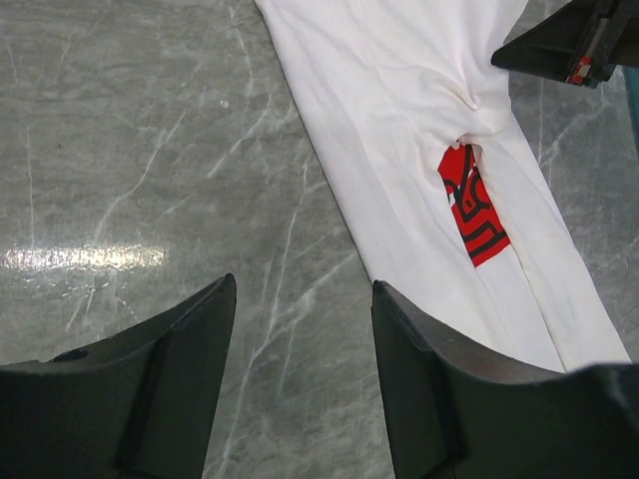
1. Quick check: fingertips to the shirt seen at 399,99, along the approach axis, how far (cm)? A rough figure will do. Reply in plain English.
About 28 cm, forward only.
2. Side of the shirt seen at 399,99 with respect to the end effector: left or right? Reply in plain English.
Right, as far as I can tell.
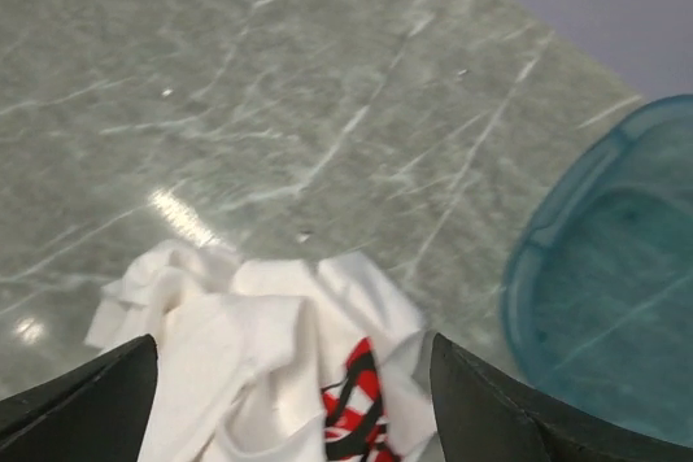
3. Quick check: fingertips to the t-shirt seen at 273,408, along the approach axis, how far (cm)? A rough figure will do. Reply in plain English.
About 5 cm, forward only.
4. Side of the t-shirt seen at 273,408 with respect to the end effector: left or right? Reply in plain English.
Left, as far as I can tell.
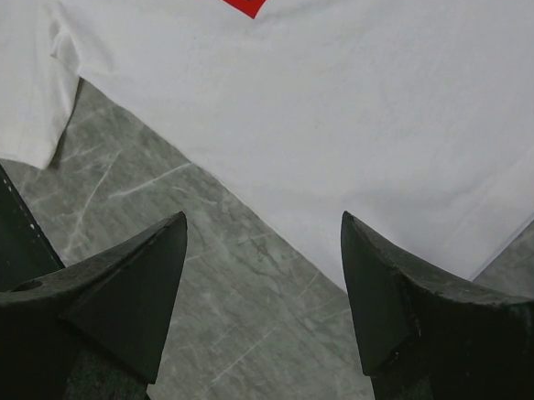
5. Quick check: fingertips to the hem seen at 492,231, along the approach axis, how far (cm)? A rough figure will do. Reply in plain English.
About 3 cm, forward only.
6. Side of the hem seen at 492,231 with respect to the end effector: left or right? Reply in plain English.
Right, as far as I can tell.
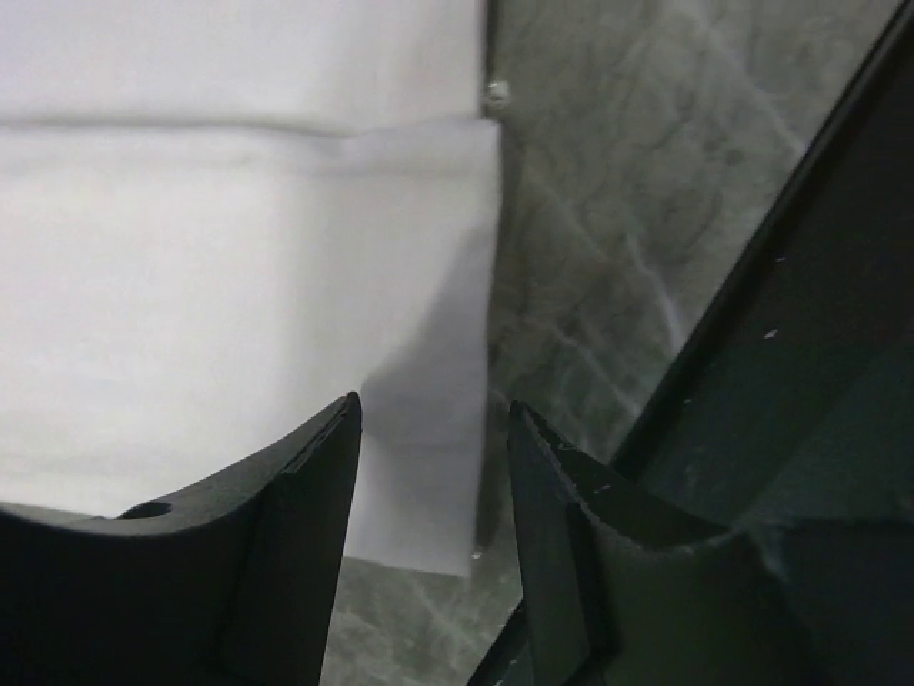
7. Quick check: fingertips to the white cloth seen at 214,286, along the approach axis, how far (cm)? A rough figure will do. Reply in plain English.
About 3 cm, forward only.
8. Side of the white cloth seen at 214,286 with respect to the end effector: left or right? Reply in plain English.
Left, as far as I can tell.
